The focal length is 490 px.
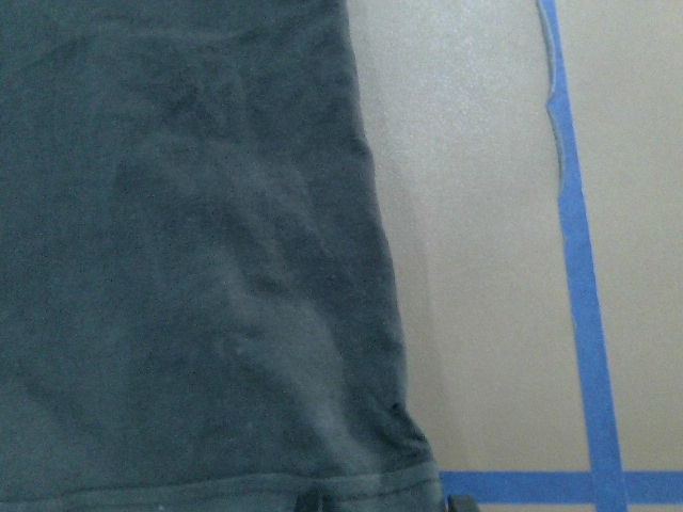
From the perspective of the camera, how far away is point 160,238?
7.38 inches

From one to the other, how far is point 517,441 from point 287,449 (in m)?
0.075

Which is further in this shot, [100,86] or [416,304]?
[100,86]

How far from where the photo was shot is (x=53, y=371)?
18.2 cm

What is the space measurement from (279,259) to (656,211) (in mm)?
139

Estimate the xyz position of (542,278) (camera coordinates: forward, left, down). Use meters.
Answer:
(0.177, -0.072, 0.009)

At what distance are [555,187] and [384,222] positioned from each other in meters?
0.066

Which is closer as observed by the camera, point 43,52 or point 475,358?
point 475,358

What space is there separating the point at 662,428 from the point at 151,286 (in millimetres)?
182

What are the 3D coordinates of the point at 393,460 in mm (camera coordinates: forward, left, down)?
(155, -16, 65)

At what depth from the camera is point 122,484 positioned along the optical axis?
166mm

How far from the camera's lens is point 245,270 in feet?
0.580

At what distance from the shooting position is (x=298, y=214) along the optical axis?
183mm

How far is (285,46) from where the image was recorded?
211 mm

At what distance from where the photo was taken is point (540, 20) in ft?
0.680

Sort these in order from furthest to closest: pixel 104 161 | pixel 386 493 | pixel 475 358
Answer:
pixel 104 161
pixel 475 358
pixel 386 493

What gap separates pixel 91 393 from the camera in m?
0.177

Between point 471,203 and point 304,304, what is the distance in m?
0.074

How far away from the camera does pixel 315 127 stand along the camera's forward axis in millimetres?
196

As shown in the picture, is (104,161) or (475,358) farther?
(104,161)

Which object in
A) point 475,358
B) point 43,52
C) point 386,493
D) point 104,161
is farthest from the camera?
point 43,52

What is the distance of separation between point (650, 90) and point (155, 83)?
0.664 feet

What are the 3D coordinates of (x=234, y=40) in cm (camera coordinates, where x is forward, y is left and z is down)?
(21.5, 4.7, -9.4)
